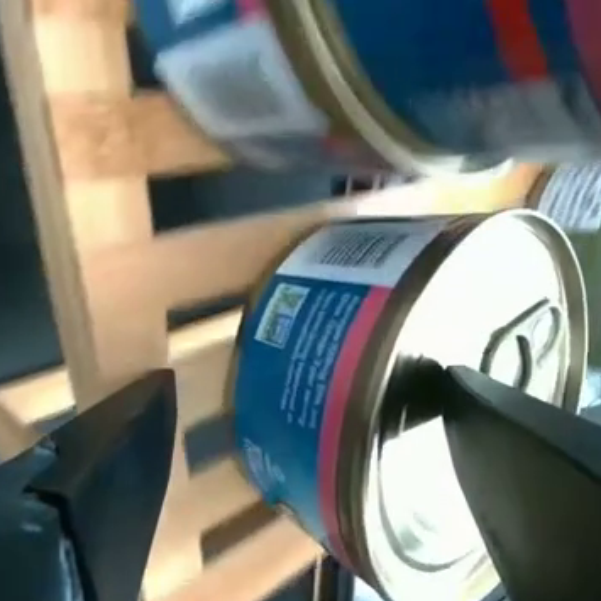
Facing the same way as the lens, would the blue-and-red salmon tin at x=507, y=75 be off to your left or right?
right
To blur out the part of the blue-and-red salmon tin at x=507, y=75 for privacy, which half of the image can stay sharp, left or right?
left
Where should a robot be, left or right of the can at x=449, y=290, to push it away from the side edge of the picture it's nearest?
right
